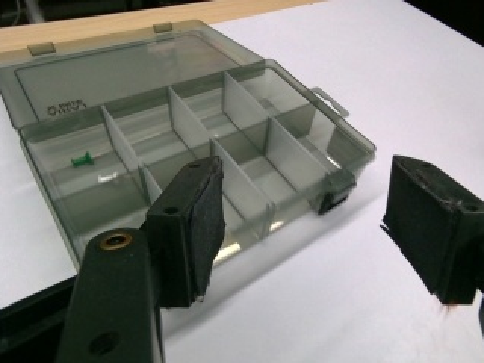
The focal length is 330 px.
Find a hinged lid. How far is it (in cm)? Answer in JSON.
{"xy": [59, 79], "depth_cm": 27.3}
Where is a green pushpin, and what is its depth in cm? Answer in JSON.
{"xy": [83, 161], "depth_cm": 23.4}
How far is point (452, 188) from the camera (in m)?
0.09
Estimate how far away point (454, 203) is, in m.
0.08
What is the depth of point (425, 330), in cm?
20.4
